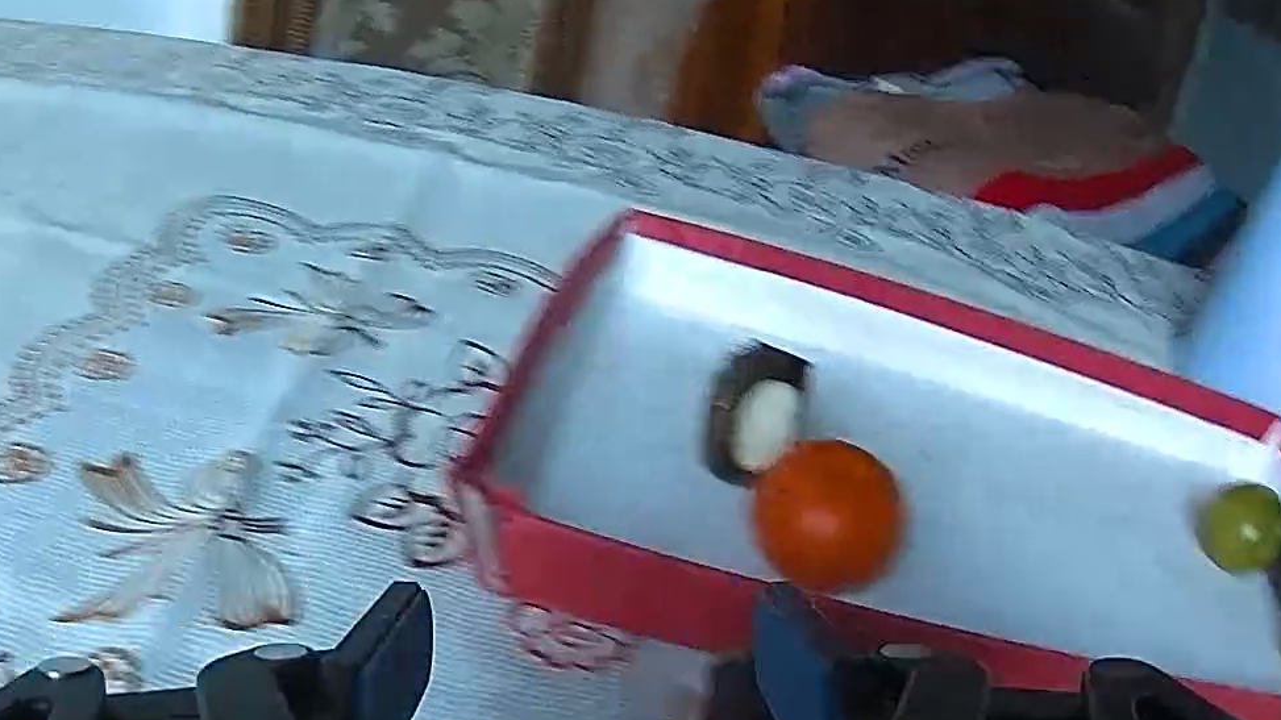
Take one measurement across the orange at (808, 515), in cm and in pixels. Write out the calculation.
True size: about 4.1 cm
Opposite edges: (752, 515), (902, 515)
Size in pixels = 902 - 752 = 150 px
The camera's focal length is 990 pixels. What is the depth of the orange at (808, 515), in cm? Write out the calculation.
Distance from the camera = focal length * true size / size in pixels = 990 * 4.1 / 150 = 27.1 cm
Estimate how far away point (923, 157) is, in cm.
106.5
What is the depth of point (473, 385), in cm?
31.4
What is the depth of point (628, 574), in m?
0.22
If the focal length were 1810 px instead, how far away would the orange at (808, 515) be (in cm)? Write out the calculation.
Distance from the camera = focal length * true size / size in pixels = 1810 * 4.1 / 150 = 49.5 cm
